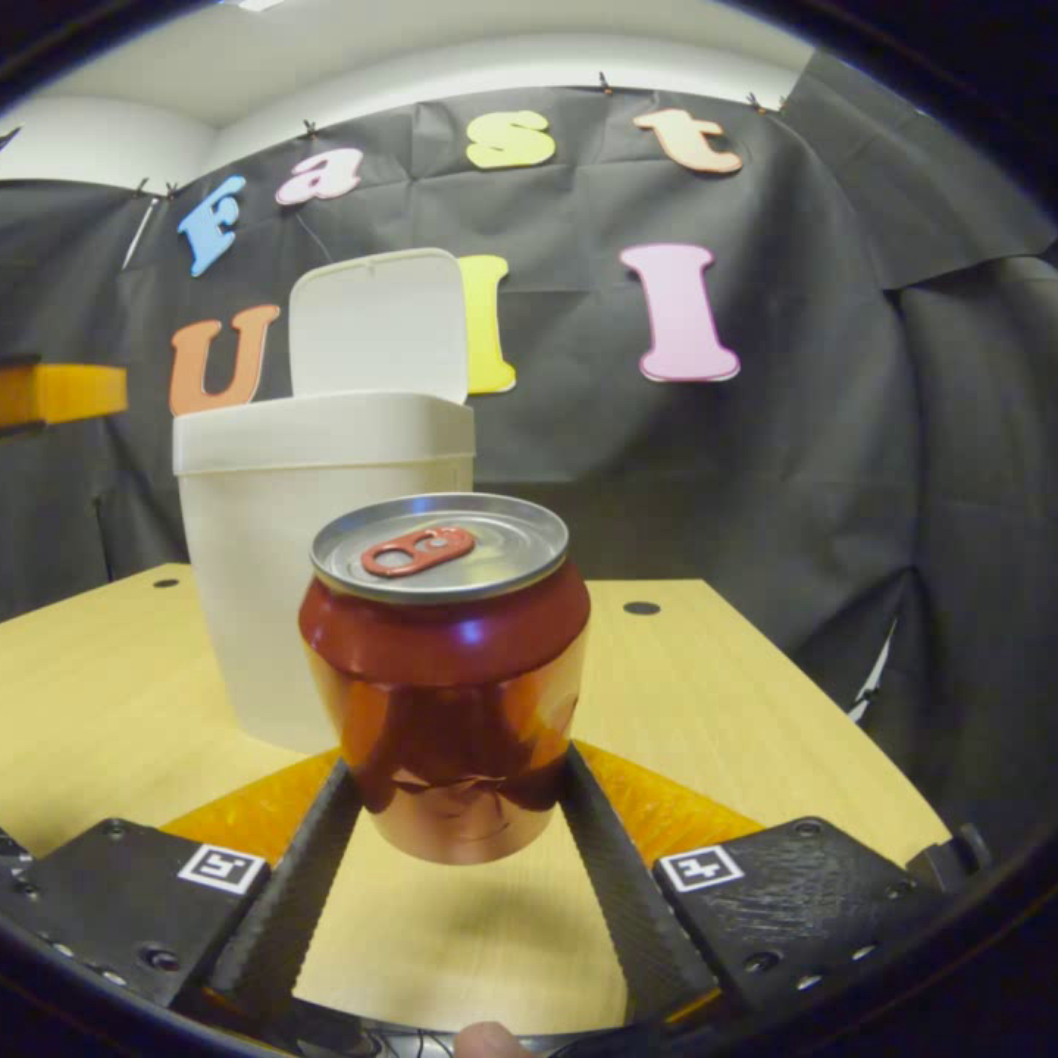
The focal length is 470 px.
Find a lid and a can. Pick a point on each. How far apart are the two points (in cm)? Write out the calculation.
Lid: pixel (431, 548), depth ≈ 9.5 cm
Can: pixel (443, 619), depth ≈ 8.2 cm
Difference across the image ≈ 1.4 cm
Depth difference = 9.5 - 8.2 = 1.3 cm
Total distance = √(difference across the image² + depth difference²) = √(1.4² + 1.3²) = 1.9 cm
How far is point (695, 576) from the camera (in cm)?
73.8
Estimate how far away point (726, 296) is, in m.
0.581
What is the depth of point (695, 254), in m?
0.575
